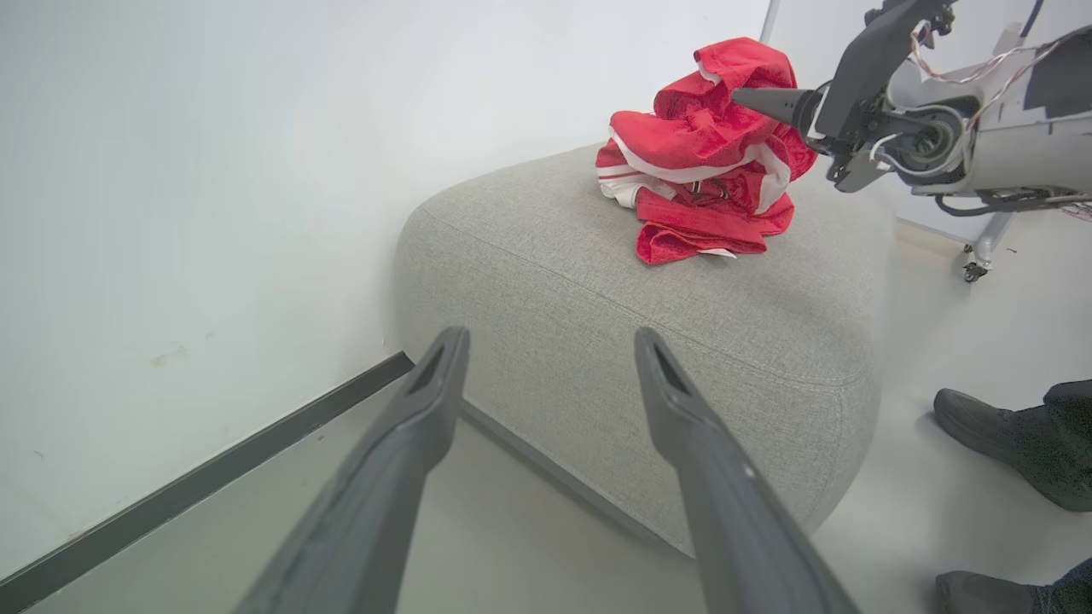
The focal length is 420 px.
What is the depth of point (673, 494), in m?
0.398
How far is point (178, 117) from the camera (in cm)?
34.5
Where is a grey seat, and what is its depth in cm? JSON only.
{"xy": [614, 281], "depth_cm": 39.6}
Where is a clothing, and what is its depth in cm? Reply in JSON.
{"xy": [708, 145], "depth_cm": 37.9}
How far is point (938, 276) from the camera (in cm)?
123.4
